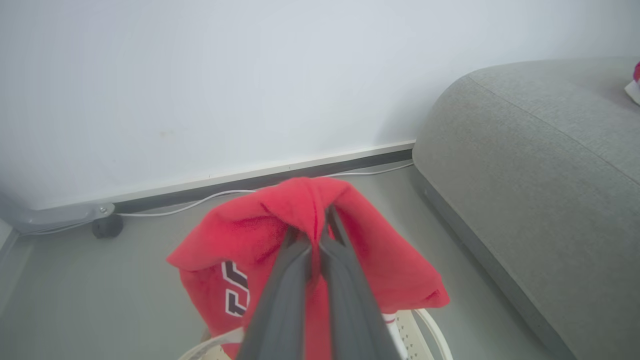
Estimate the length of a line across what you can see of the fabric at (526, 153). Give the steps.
True size ≈ 48.8 cm
Edge pixels: (526, 62), (526, 320)
Size in the image = 320 - 62 = 258 px
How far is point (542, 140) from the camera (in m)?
0.347
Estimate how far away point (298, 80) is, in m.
0.534
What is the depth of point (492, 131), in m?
0.412
